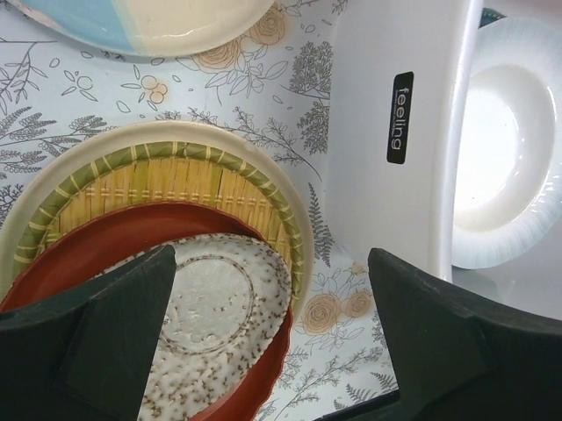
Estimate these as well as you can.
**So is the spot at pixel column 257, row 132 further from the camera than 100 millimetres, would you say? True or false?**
True.

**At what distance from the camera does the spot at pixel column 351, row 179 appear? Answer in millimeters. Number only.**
225

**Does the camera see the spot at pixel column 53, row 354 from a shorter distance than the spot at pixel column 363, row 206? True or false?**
True.

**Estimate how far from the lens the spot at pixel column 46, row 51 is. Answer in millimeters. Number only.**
194

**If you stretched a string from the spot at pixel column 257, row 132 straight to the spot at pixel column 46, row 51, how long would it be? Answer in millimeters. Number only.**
135

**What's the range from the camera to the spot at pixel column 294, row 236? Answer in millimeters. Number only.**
243

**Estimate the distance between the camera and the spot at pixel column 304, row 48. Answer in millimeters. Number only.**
252

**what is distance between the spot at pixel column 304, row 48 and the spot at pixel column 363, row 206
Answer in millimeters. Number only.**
128

